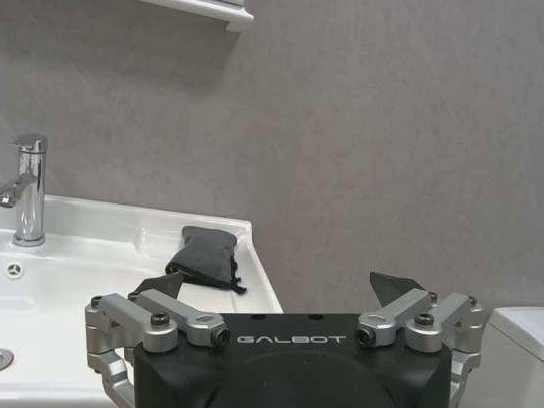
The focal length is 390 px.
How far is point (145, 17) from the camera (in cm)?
69.2
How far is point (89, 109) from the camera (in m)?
0.71
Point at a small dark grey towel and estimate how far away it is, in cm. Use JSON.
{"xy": [206, 261], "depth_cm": 64.5}
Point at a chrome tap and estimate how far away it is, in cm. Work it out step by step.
Pixel: (35, 145)
Edges: (19, 245), (22, 135)
Span in the image = √((22 - 19)² + (245 - 135)²) = 110 px
Physical span ≈ 19.0 cm
Depth = focal length × physical span / span in the image = 390 × 19.0 / 110 = 67.4 cm
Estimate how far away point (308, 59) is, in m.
0.77
